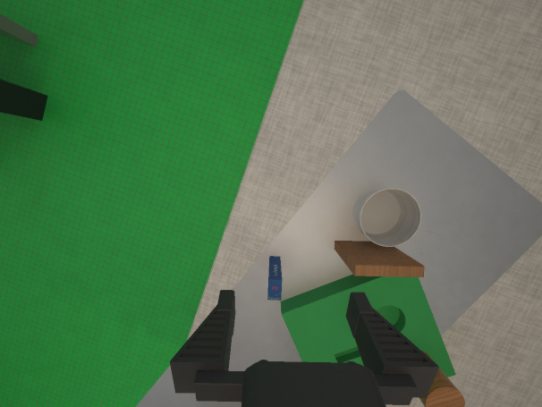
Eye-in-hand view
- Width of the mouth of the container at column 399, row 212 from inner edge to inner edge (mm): 66
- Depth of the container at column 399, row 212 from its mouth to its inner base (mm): 42
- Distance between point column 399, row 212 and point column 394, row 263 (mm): 101
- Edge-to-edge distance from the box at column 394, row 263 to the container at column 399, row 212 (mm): 5
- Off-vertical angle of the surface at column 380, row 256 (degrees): 0
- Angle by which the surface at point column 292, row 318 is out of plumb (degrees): 90
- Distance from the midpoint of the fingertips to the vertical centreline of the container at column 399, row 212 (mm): 125
